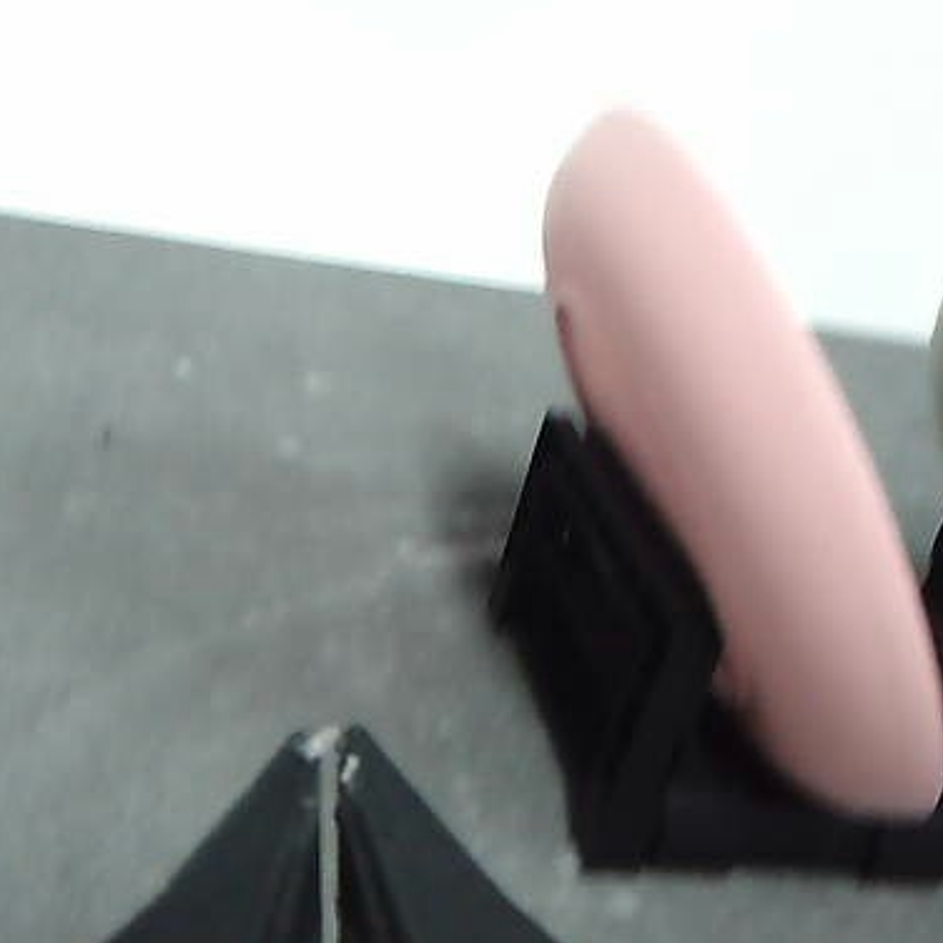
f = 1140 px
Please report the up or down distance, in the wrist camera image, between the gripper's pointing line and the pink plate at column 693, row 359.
Just 1.2 cm up.
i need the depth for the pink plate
About 24.6 cm from the camera.
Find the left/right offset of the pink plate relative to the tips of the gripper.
My estimate is 7.7 cm to the right.
